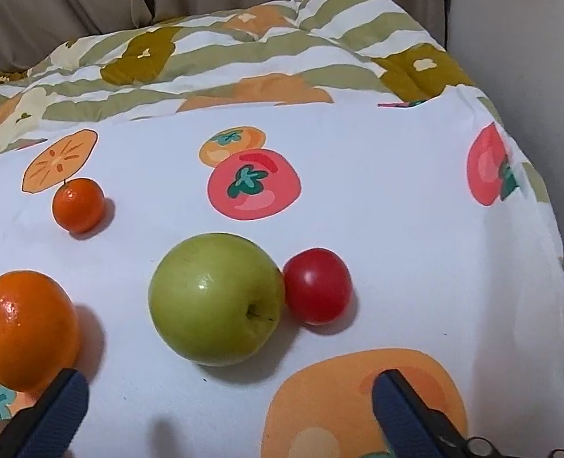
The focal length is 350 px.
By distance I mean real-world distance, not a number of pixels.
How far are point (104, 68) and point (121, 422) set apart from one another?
979 millimetres

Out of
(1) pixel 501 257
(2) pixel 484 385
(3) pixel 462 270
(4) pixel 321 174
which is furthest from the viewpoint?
(4) pixel 321 174

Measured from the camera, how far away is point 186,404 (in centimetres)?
13.3

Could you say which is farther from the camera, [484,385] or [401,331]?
[401,331]

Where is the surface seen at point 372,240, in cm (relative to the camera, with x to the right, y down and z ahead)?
(4.8, 0.5, 18.0)

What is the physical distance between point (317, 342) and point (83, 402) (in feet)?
0.328

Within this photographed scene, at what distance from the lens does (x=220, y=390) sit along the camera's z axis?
0.137m

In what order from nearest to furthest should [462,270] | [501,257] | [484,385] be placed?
[484,385]
[501,257]
[462,270]

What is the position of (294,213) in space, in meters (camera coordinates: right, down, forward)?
(0.007, -0.009, 0.196)

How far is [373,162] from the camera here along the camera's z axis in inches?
8.61

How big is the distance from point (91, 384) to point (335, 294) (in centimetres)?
12.5

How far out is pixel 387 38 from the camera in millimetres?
722

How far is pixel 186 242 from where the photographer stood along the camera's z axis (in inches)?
5.31

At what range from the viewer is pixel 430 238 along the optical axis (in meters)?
0.178

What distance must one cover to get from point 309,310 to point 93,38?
4.155 ft

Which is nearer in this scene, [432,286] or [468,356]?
[468,356]

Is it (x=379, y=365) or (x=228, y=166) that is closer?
(x=379, y=365)

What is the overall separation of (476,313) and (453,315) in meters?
0.013

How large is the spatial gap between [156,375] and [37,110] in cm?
93.9

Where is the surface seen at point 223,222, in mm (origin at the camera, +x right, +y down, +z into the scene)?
(-33, -4, 197)

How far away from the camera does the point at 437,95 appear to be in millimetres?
541

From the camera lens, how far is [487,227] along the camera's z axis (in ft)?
0.552

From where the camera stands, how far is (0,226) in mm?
222
